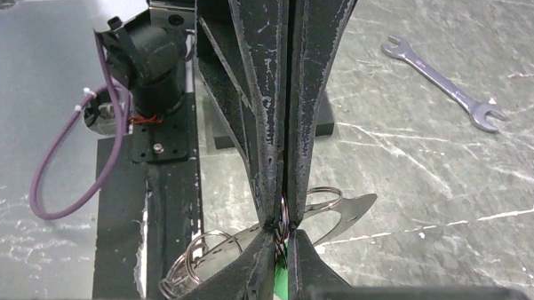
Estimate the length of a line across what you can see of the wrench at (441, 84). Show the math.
Physical size: about 19.1 cm
Edge pixels: (386, 44), (485, 115)
Apparent size = sqrt((485 - 386)^2 + (115 - 44)^2) = 122 px
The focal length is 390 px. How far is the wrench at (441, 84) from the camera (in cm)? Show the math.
Distance = focal length * physical size / apparent size = 390 * 19.1 / 122 = 61.1 cm
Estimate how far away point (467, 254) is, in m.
0.45
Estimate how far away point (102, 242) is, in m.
0.43
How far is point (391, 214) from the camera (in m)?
0.47
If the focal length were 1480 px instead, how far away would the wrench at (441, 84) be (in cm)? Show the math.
Distance = focal length * physical size / apparent size = 1480 * 19.1 / 122 = 231.7 cm
